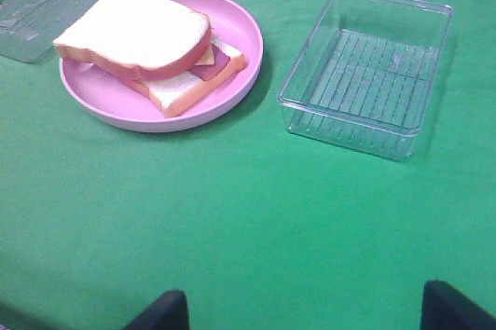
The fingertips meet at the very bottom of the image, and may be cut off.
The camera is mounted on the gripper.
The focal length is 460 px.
need to line up on the bread slice seen at (140, 34), how much each way left 14.9 cm, up 5.7 cm
whats the distance to the plate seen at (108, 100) from the gripper fingers 42.0 cm
What's the distance to the bread slice seen at (140, 34) from the camera position? 46.8 cm
